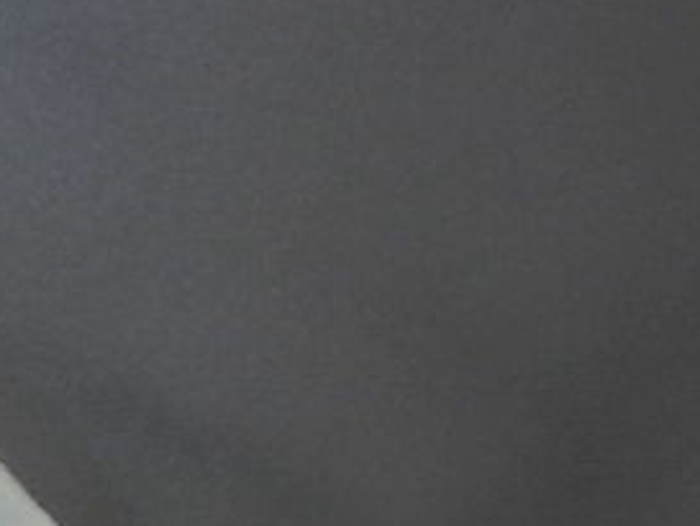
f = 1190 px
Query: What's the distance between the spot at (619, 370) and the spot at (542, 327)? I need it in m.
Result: 0.012 m
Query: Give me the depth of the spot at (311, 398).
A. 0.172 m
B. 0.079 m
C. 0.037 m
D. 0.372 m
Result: A. 0.172 m
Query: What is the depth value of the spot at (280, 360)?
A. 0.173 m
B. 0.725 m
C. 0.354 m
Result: A. 0.173 m
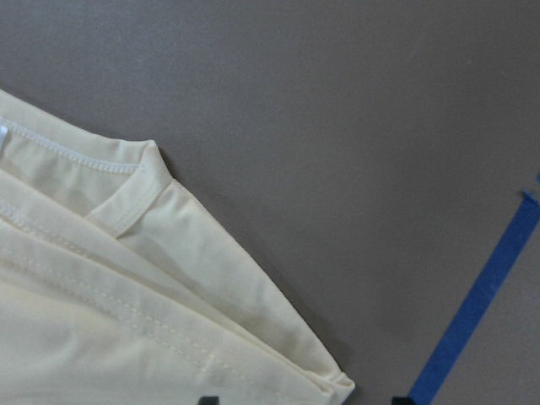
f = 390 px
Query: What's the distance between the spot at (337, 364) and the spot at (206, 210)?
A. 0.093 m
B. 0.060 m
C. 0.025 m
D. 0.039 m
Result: A. 0.093 m
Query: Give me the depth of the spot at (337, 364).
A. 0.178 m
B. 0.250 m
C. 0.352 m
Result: A. 0.178 m
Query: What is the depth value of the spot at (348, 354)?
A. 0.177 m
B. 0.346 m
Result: A. 0.177 m
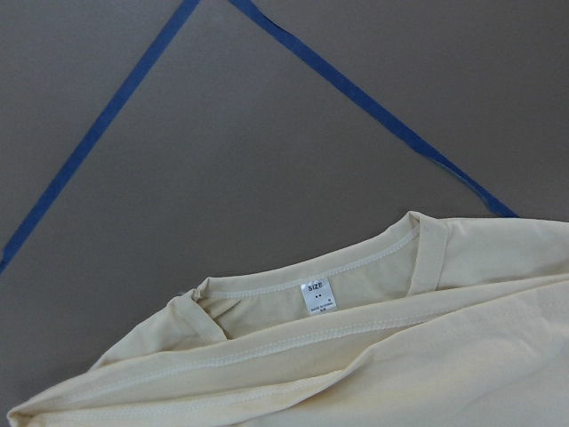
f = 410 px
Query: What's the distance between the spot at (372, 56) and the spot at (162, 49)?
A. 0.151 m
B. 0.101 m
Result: A. 0.151 m
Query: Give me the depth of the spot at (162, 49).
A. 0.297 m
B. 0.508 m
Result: A. 0.297 m
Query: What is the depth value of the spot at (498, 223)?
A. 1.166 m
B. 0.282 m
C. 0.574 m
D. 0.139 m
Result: B. 0.282 m
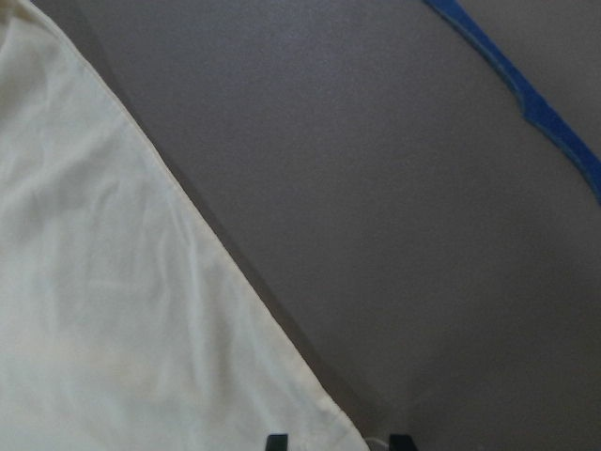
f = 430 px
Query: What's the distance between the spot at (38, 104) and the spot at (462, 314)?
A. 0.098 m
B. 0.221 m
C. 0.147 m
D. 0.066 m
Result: B. 0.221 m
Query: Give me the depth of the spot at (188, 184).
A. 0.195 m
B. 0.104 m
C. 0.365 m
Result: A. 0.195 m
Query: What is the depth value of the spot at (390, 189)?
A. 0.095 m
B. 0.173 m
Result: B. 0.173 m
